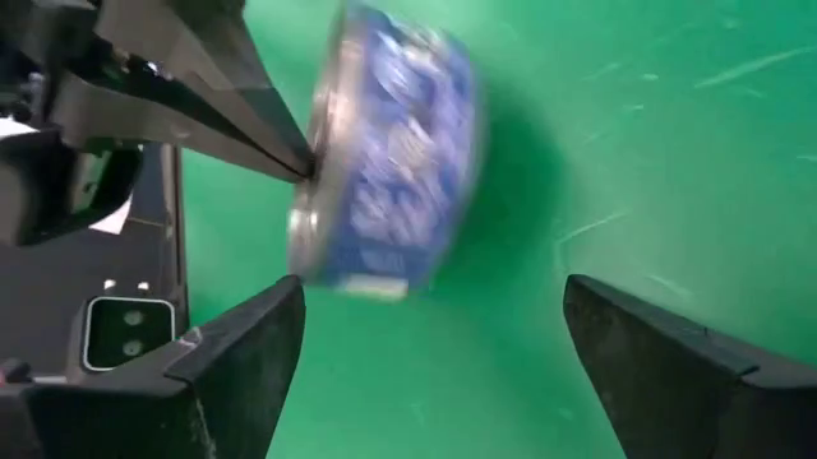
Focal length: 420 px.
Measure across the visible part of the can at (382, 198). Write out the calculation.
True size: about 8.2 cm
Edge pixels: (362, 296), (419, 25)
Size in the image = sqrt((419 - 362)^2 + (296 - 25)^2) = 277 px
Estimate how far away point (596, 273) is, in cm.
11.2
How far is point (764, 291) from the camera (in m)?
0.089
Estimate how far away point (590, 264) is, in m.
0.113
